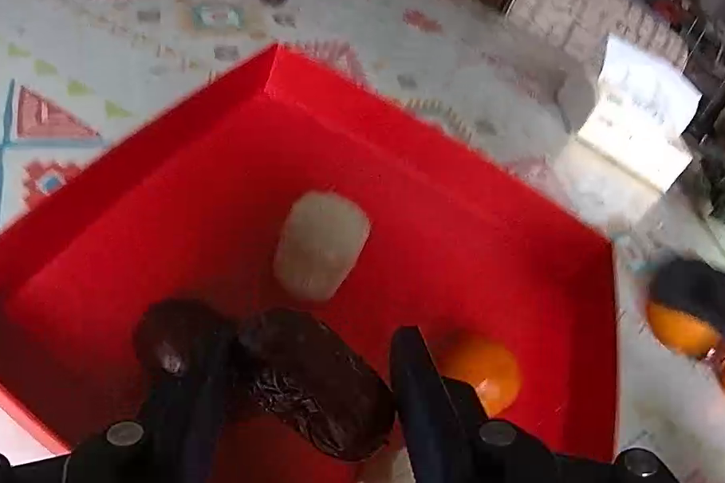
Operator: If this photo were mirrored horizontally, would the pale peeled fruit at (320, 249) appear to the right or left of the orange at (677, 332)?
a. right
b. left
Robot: a
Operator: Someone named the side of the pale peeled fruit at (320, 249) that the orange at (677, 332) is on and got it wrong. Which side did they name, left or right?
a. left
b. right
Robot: a
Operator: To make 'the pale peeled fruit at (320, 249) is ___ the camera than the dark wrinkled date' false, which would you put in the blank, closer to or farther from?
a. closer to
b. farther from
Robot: a
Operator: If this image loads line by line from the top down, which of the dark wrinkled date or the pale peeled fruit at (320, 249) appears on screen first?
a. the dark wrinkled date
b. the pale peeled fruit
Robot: b
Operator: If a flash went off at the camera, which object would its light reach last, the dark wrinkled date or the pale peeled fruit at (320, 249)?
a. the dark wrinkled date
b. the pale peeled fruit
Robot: b
